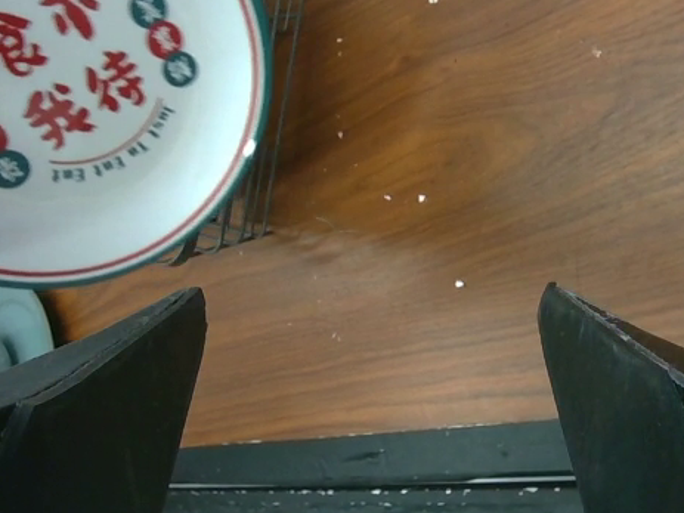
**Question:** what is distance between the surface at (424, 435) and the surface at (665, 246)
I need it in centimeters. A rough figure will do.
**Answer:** About 20 cm.

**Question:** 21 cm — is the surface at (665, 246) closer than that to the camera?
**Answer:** No.

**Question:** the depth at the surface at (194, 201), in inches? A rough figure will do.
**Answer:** About 13 in.

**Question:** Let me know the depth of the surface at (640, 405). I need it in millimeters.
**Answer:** About 92 mm.

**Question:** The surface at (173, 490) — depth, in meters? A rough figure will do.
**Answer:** About 0.55 m.

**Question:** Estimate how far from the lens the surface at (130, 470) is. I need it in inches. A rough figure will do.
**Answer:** About 4 in.

